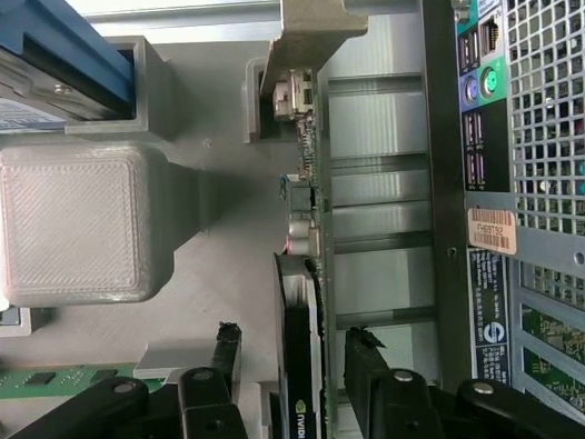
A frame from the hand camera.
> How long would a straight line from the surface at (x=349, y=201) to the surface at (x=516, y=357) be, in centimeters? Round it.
~11 cm.
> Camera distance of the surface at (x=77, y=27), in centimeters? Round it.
~12 cm.
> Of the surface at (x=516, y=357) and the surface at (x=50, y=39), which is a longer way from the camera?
The surface at (x=516, y=357).
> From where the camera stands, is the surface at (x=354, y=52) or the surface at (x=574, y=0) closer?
The surface at (x=574, y=0).
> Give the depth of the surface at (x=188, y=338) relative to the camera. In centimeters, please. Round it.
~22 cm.
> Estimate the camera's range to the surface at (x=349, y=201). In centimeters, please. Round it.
~23 cm.
